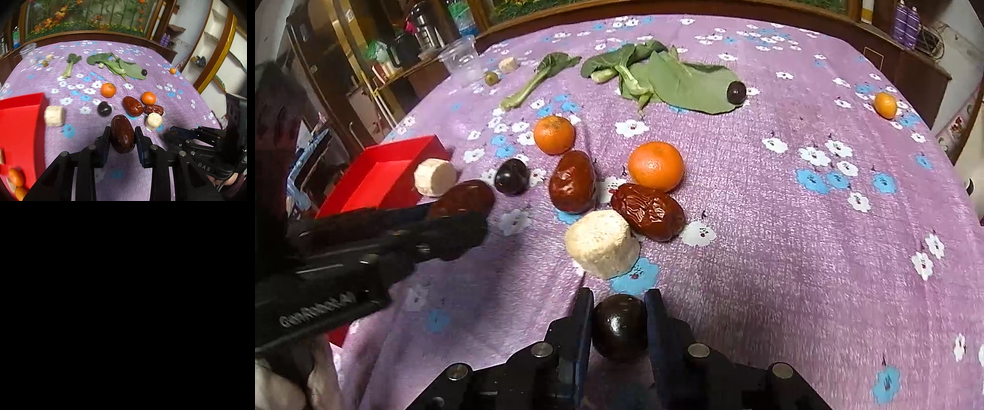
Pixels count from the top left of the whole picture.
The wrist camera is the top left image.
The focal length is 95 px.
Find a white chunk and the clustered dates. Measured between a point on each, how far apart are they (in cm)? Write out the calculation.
White chunk: pixel (54, 116), depth ~ 11.9 cm
Clustered dates: pixel (133, 106), depth ~ 17.6 cm
Offset in the image plane ~ 12.8 cm
Depth offset = 17.6 - 11.9 = 5.7 cm
Total distance = sqrt(offset in the image plane**2 + depth offset**2) = sqrt(12.8**2 + 5.7**2) = 14.0 cm
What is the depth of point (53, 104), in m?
0.158
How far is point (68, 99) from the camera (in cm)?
17.6
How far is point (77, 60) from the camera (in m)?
0.283
